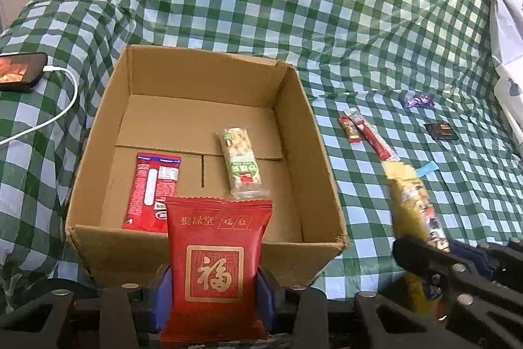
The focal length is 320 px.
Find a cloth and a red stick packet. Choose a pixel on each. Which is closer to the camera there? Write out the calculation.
Cloth: at (375, 18), depth ≈ 68.6 cm
Red stick packet: at (216, 236), depth ≈ 15.1 cm
Compare the depths: 15.1 < 68.6
Answer: red stick packet
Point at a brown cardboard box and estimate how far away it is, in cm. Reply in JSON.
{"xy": [168, 101], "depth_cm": 55.1}
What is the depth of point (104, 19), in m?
0.56
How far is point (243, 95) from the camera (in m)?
0.56
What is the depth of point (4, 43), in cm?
39.0
